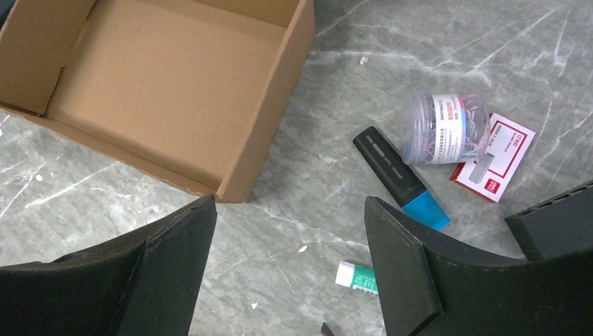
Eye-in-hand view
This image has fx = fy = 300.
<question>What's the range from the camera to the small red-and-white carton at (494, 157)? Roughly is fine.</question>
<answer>~25 cm.</answer>
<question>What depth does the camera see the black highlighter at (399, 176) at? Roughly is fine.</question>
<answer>~26 cm.</answer>
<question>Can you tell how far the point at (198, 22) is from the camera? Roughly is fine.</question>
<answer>~32 cm.</answer>
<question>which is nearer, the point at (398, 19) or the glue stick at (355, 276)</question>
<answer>The glue stick at (355, 276).</answer>
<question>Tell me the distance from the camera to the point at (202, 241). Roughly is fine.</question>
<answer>~13 cm.</answer>
